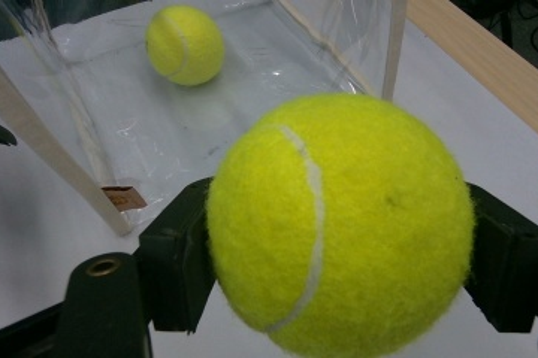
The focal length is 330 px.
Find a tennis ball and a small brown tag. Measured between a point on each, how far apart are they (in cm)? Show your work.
Tennis ball: pixel (339, 206), depth ≈ 6.2 cm
Small brown tag: pixel (124, 196), depth ≈ 20.2 cm
Difference across the image ≈ 11.8 cm
Depth difference = 20.2 − 6.2 = 14.0 cm
Total distance = √(difference across the image² + depth difference²) = √(11.8² + 14.0²) = 18.3 cm
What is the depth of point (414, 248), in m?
0.064
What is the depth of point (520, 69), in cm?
35.9
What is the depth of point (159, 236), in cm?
6.7
